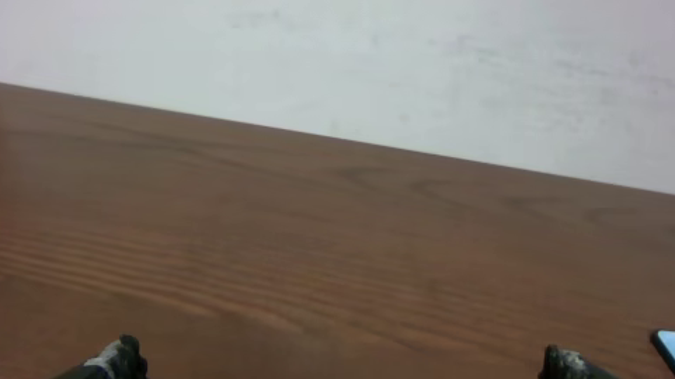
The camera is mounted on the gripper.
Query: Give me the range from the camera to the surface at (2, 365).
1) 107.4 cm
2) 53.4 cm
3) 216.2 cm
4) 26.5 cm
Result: 4
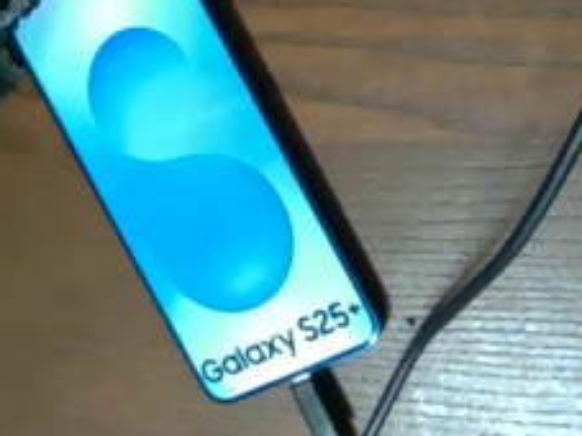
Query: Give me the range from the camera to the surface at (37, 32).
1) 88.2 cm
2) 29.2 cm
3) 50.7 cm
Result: 2
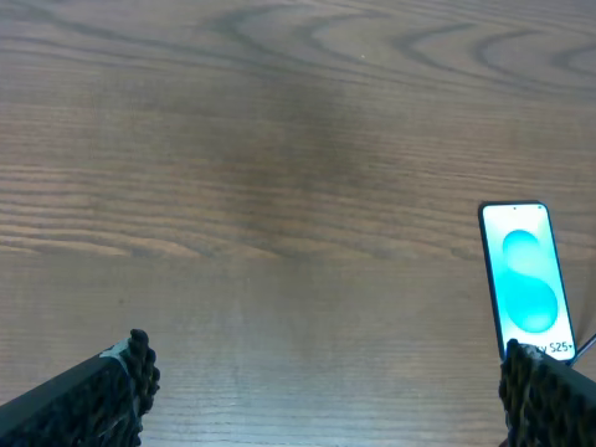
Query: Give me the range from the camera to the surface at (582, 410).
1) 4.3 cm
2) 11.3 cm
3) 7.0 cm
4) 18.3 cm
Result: 3
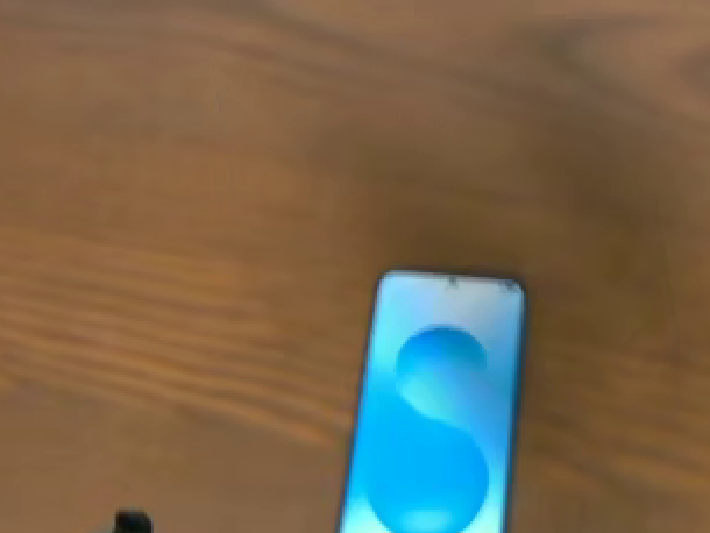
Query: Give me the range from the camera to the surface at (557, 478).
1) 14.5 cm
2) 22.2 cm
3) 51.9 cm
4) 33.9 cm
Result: 4
